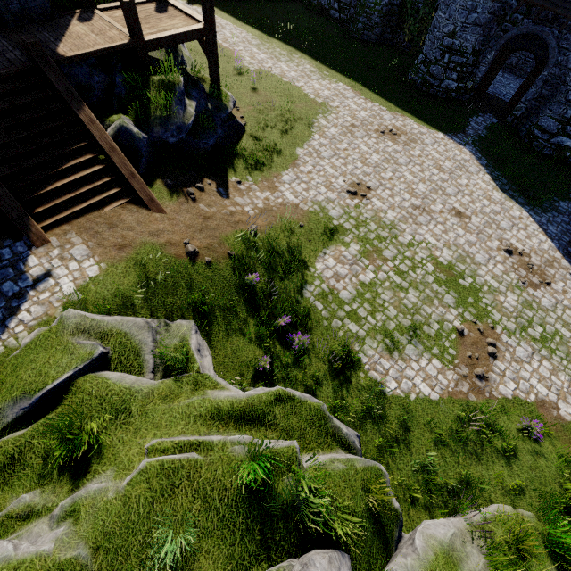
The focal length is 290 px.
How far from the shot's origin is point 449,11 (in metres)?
16.3

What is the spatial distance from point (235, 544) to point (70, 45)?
1372cm

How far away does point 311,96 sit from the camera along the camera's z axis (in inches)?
656

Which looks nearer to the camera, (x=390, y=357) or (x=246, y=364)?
(x=246, y=364)

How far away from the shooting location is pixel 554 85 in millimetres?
15844

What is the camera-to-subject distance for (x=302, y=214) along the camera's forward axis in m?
11.8

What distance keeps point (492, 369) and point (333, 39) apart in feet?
80.7

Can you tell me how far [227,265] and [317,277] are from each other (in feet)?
10.5

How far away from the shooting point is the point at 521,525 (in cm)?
675

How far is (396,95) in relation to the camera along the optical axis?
60.3 ft

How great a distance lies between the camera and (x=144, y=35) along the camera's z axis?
32.9 feet

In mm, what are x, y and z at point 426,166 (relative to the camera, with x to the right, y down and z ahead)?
(7139, -6013, 14414)

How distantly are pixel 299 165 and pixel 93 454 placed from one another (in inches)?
498

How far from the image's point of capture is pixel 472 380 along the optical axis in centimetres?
897

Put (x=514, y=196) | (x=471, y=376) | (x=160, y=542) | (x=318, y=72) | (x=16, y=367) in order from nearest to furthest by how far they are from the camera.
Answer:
(x=160, y=542), (x=16, y=367), (x=471, y=376), (x=514, y=196), (x=318, y=72)

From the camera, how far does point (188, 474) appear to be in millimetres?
4863

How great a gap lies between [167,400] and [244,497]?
2.39m

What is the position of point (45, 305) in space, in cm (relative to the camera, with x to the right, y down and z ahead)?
(-566, 47, 675)

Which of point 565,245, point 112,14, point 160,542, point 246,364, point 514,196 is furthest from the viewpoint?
point 514,196

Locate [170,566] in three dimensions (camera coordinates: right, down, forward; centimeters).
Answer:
(-175, 430, 436)

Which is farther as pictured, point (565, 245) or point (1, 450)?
point (565, 245)

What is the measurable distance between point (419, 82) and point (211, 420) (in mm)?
23658

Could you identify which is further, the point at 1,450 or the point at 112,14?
the point at 112,14
